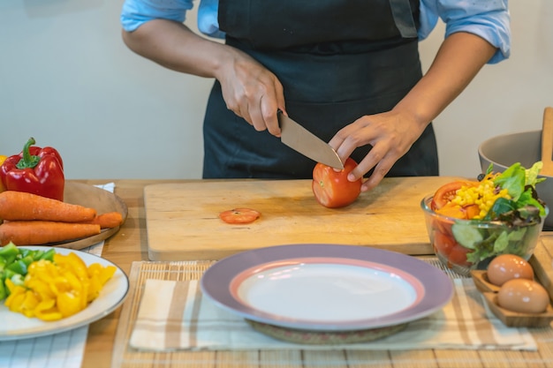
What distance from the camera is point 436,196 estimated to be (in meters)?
1.21

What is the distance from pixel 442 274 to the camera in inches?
39.8

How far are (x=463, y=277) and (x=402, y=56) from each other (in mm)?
729

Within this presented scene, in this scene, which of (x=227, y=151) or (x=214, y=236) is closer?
(x=214, y=236)

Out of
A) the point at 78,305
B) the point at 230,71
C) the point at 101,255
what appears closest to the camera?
the point at 78,305

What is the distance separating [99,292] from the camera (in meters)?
1.01

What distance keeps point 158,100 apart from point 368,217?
1.23 metres

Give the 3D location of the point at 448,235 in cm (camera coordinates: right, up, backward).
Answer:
(25, -8, -110)

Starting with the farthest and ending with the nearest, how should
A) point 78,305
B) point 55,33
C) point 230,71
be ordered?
point 55,33, point 230,71, point 78,305

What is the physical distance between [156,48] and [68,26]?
71cm

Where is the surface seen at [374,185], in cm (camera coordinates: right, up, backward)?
(19, 0, -146)

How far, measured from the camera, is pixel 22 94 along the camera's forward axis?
2.38 metres

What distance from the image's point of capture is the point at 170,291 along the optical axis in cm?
106

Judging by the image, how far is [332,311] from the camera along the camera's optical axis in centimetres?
96

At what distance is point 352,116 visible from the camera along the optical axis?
169cm

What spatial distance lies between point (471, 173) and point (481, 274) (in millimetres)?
1598

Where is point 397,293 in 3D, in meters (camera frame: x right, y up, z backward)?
(0.16, -0.15, -1.00)

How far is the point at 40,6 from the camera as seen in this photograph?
230 cm

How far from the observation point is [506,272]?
1.01 meters

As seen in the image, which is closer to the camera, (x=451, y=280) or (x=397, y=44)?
(x=451, y=280)

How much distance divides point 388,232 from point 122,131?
4.46 ft

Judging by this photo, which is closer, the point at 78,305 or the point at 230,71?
the point at 78,305

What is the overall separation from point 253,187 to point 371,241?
1.20 ft
